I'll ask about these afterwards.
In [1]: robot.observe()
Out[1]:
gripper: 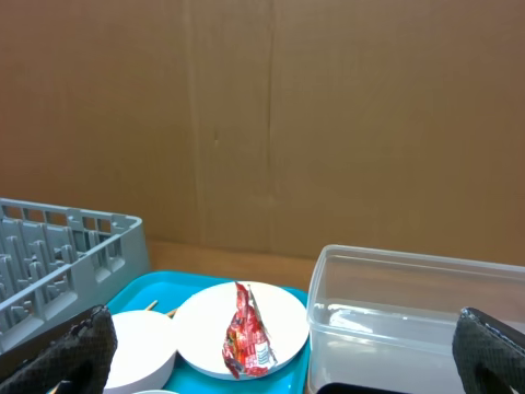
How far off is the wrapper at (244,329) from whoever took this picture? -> about 17.5 inches
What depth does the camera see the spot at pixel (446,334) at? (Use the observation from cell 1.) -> about 18.7 inches
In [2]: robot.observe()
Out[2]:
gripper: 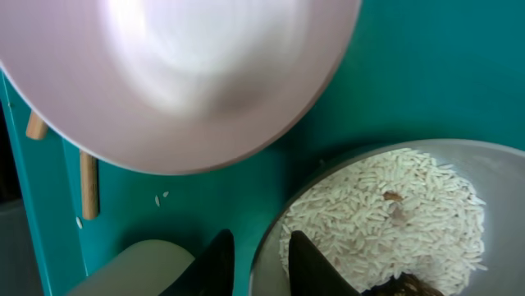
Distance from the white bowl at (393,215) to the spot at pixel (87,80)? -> about 5.5 inches
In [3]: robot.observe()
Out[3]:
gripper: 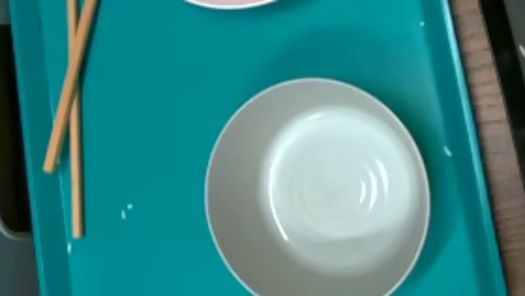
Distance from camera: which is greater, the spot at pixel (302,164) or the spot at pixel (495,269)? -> the spot at pixel (302,164)
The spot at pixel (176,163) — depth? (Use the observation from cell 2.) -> about 3.6 inches
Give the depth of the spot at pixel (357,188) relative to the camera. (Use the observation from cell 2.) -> about 4.7 inches
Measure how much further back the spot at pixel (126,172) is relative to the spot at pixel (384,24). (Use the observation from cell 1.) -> about 8.4 inches
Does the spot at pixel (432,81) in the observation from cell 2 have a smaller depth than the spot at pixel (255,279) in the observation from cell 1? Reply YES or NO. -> YES
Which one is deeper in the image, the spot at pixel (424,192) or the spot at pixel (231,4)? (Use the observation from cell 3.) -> the spot at pixel (231,4)
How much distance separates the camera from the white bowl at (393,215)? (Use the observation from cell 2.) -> about 4.7 inches
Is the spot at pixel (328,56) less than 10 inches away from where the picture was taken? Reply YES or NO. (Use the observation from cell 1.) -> NO
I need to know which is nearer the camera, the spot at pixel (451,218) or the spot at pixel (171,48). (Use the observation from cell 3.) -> the spot at pixel (451,218)
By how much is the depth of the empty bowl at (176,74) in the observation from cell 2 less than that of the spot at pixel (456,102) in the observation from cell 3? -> 7.4 inches
